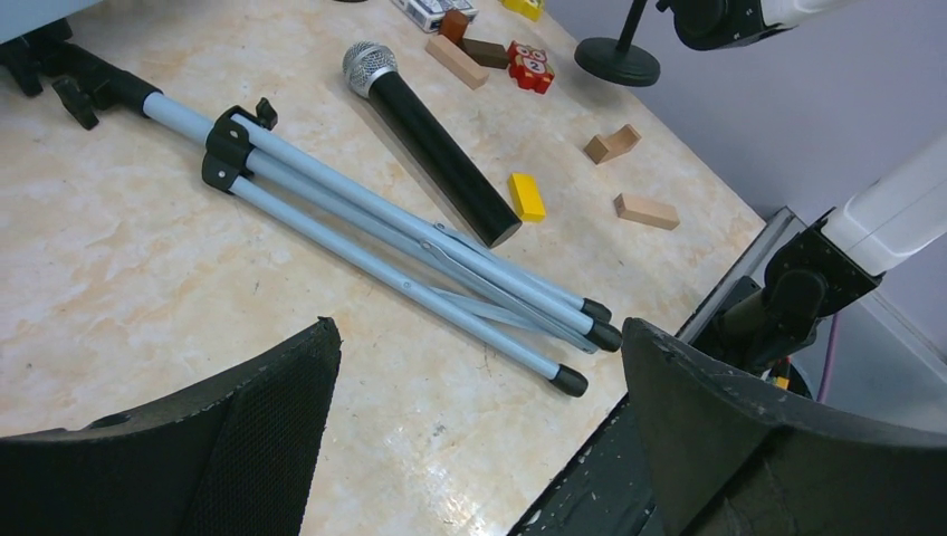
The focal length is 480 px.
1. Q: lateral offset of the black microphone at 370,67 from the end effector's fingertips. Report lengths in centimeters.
10.2 centimeters left or so.
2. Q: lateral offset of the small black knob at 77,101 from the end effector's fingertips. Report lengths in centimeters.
27.6 centimeters left or so.
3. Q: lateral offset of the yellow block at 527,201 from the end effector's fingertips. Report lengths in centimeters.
4.4 centimeters right or so.
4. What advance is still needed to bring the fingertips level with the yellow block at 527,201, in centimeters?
26.8 centimeters along the approach axis.
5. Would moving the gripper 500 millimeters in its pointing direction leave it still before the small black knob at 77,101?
No.
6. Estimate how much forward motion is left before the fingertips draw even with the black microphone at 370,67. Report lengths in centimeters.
The black microphone at 370,67 is 33.9 centimeters ahead.
